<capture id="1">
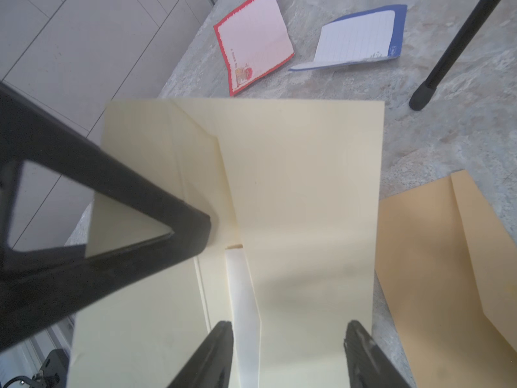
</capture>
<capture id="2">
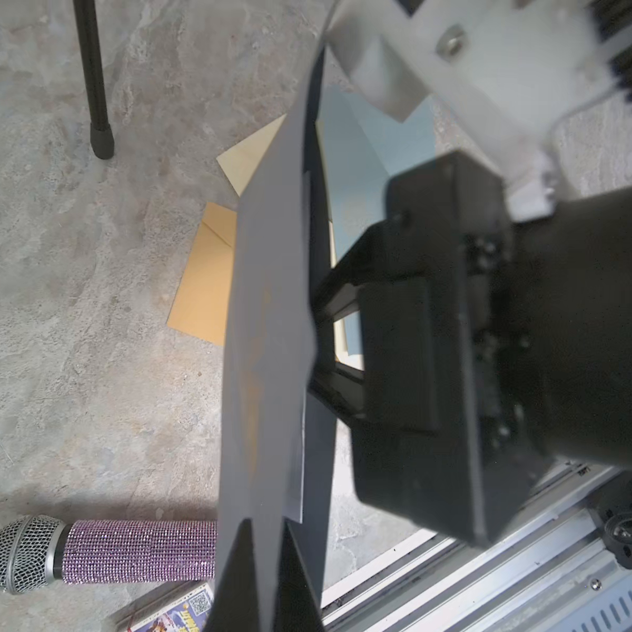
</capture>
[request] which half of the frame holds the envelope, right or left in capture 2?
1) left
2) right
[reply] 1
